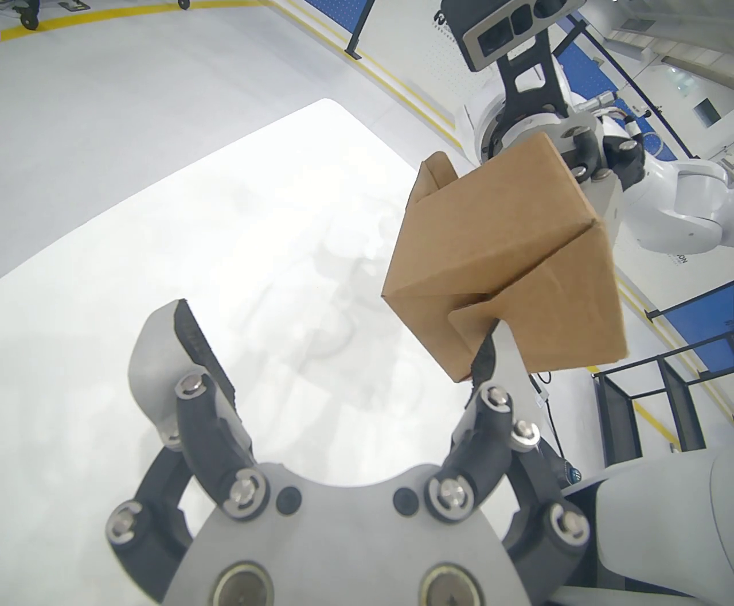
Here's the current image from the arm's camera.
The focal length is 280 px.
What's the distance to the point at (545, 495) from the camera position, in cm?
6.7 cm

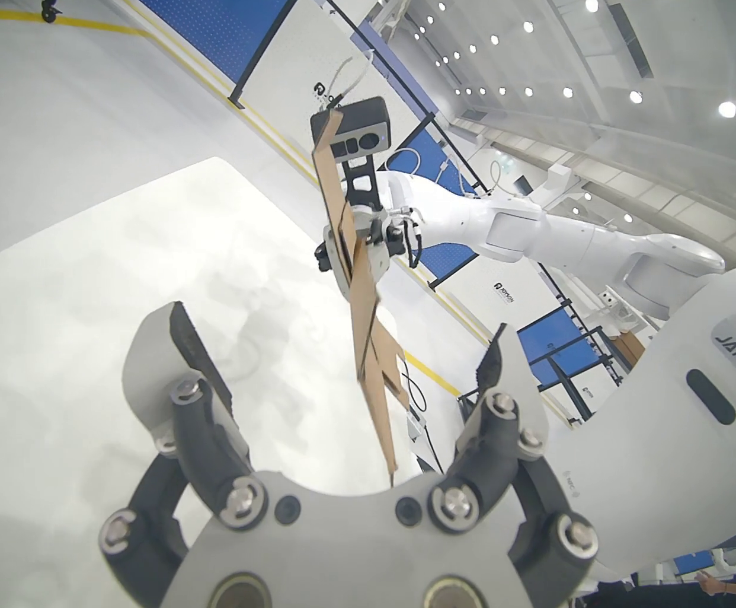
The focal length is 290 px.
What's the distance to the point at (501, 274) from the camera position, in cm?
348.4 cm

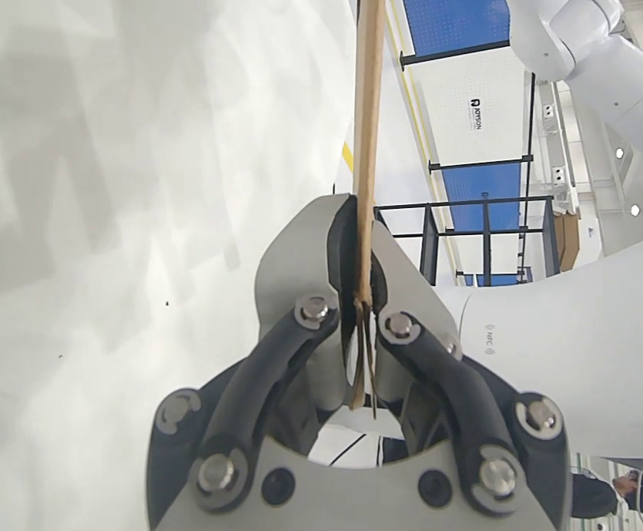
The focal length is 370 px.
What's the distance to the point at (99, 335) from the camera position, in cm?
21.3 cm

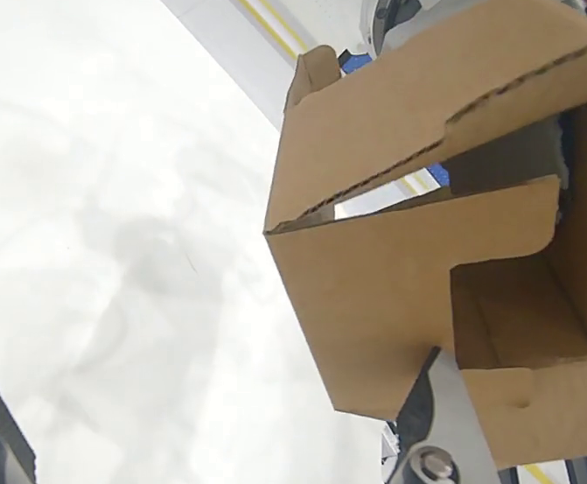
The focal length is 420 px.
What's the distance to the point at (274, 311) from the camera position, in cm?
43.7 cm

